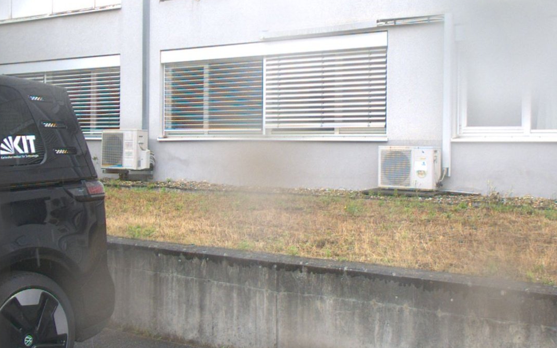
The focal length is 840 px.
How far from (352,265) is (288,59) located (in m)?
7.59

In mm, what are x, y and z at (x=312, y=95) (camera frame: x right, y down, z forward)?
(495, -1095, 12216)

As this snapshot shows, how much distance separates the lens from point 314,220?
27.9 feet

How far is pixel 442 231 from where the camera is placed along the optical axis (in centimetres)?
748

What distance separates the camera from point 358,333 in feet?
17.6

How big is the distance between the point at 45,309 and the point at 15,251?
38 centimetres

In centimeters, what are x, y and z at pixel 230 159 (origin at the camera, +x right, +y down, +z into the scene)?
(-75, -22, 1305)

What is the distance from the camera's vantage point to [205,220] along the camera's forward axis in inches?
332

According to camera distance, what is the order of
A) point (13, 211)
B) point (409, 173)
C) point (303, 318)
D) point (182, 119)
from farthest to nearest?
point (182, 119) → point (409, 173) → point (303, 318) → point (13, 211)

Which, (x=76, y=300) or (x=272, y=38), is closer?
(x=76, y=300)

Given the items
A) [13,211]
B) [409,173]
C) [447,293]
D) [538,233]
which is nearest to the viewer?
[13,211]

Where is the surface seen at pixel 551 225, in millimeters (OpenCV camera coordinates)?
(2450, 440, 7667)

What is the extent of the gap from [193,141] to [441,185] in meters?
4.42

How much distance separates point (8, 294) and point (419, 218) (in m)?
4.91

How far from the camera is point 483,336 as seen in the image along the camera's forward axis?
4.89 metres

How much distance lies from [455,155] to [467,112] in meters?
1.38

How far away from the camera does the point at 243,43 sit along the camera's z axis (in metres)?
12.9

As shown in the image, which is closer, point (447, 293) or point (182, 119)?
point (447, 293)

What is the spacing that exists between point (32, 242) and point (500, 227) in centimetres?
454

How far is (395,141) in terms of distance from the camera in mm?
11359

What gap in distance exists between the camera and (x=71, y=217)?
5.03m

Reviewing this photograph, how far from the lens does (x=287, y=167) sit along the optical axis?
12.4 m

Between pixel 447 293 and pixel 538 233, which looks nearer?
pixel 447 293
